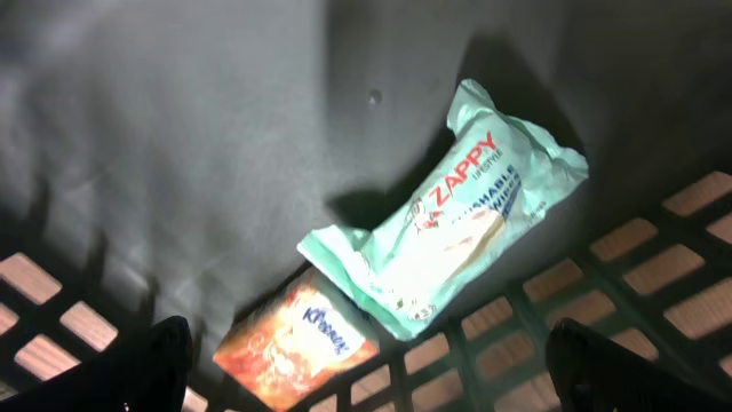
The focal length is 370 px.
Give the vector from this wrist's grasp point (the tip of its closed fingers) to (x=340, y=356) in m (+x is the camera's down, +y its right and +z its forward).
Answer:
(0.041, -0.013, 0.090)

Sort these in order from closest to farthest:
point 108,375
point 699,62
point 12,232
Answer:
point 108,375 < point 699,62 < point 12,232

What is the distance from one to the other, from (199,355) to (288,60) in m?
0.173

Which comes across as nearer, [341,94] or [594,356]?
[594,356]

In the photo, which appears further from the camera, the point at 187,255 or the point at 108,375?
the point at 187,255

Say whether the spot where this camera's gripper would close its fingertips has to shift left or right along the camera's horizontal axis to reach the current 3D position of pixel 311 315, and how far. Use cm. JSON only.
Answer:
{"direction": "left", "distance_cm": 2.7}

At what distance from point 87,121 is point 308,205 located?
10.9 cm

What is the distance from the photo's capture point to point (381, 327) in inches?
8.10

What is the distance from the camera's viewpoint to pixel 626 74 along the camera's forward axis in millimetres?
161

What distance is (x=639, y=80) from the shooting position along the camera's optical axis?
0.161 meters

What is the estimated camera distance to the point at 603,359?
2.90 inches

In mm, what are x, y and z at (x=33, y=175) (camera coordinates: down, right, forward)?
(-15, -164, 180)

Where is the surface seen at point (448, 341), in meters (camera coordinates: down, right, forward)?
(0.068, 0.040, 0.187)

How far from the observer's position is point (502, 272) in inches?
7.47

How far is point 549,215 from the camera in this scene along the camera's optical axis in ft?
0.589

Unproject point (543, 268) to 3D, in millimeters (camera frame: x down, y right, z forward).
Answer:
(31, 88, 186)

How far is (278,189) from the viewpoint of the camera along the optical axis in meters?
0.184

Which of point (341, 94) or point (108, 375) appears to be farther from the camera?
point (341, 94)

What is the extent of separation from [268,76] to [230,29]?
24 mm

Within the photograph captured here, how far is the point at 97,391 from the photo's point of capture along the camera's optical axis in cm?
6.6

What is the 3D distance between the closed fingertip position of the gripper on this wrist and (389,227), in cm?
6.9

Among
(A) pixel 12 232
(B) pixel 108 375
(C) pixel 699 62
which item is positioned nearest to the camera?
(B) pixel 108 375

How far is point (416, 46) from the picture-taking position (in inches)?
6.35

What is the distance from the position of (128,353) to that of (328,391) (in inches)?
6.19

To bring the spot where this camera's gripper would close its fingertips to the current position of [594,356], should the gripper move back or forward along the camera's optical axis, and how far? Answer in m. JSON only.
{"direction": "back", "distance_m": 0.019}

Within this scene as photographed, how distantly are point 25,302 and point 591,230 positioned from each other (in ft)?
0.876

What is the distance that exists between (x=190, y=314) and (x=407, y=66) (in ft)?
0.580
